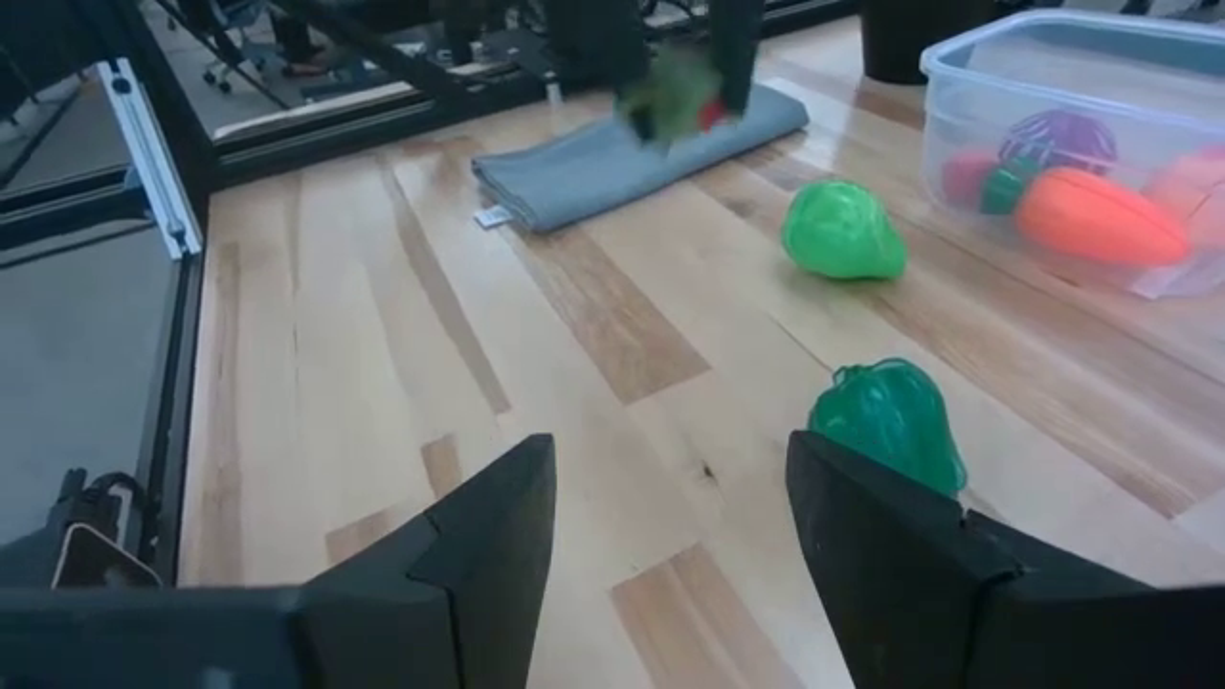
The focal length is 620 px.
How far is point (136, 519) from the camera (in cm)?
25.4
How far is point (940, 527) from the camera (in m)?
0.069
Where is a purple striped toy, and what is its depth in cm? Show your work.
Location: (1057, 136)
Edges: (1057, 165), (1062, 110)
Size in the image = sqrt((1062 - 1057)^2 + (165 - 110)^2) = 55 px
Actual size: about 2.6 cm
Depth = focal length * actual size / size in the image = 620 * 2.6 / 55 = 29.3 cm
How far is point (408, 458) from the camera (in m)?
0.267
